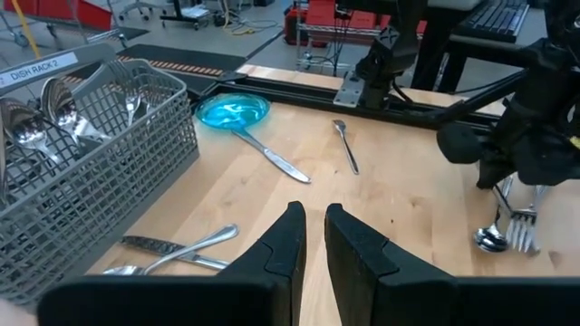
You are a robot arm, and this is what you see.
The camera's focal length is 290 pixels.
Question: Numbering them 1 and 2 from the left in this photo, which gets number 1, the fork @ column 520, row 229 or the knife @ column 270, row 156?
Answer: the knife

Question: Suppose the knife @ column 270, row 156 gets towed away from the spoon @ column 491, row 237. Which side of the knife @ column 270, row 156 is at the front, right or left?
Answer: left

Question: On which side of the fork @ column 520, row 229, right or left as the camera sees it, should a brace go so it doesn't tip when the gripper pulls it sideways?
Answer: left

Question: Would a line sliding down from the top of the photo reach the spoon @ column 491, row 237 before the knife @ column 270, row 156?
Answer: no

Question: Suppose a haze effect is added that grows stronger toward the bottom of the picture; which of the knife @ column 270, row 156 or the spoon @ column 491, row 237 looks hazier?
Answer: the spoon

